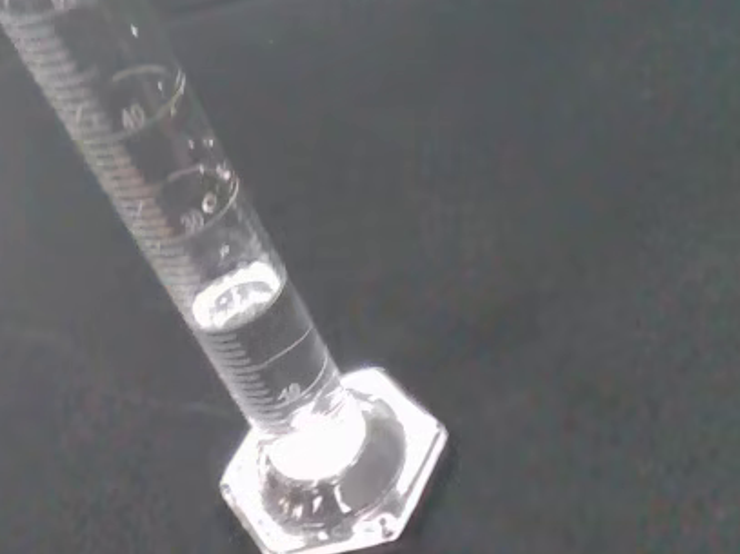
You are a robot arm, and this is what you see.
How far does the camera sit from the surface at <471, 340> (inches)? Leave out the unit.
12.5
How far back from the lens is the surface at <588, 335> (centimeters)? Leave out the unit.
30.6
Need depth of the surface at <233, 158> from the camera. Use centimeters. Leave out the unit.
42.7
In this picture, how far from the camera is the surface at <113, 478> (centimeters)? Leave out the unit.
32.4
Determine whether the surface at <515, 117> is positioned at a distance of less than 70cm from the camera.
Yes
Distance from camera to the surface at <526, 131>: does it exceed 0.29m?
Yes
